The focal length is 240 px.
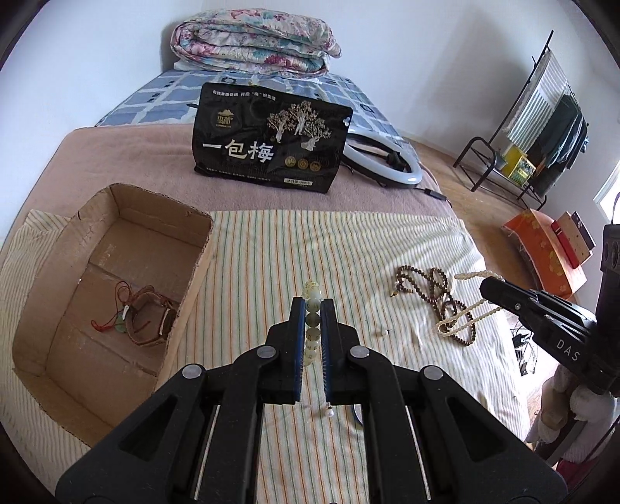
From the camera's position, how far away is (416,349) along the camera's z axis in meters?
0.272

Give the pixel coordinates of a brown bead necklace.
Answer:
[430, 285]

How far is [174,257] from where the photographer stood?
249 mm

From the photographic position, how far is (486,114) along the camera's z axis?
1467 mm

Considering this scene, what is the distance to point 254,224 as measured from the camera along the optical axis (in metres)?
0.318

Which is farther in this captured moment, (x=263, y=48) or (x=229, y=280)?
(x=263, y=48)

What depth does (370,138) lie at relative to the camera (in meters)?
0.600

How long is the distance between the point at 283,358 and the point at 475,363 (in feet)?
1.208

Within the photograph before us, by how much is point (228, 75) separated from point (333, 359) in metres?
1.063

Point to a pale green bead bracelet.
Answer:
[312, 310]

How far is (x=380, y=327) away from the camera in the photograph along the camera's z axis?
0.912ft

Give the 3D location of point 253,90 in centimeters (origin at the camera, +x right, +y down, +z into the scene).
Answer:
(-8.3, -22.2, 28.7)

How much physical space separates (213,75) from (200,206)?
0.794 metres

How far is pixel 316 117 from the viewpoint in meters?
0.322

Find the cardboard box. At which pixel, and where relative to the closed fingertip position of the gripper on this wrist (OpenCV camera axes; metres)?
[193, 216], offset (-0.125, -0.064, 0.102)

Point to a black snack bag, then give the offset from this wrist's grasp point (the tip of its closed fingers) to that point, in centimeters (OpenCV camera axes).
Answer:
(271, 140), offset (-6.1, -19.4, 20.6)

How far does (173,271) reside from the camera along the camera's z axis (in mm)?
238

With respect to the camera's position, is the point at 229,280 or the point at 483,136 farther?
the point at 483,136

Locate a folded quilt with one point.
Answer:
(252,42)

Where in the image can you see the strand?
(460, 310)

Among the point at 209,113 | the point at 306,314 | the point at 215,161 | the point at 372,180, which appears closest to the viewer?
the point at 306,314

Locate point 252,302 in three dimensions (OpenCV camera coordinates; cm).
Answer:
(-6.5, 6.3, 25.4)

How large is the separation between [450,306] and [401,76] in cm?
164.4
